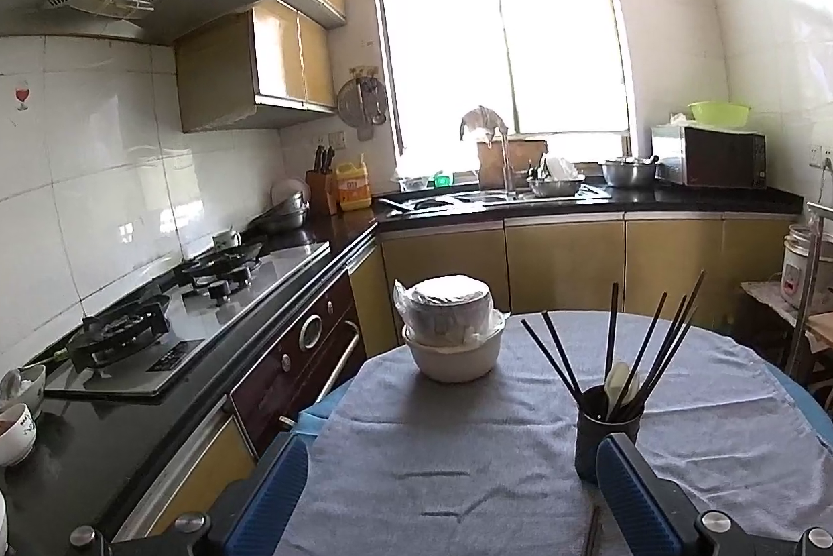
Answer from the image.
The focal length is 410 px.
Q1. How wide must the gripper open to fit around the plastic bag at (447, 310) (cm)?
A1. 15.4 cm

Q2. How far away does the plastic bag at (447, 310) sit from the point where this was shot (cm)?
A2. 65.4 cm

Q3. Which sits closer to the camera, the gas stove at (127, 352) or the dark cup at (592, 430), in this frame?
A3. The dark cup

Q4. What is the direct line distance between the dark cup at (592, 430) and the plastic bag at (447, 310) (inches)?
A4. 12.2 in

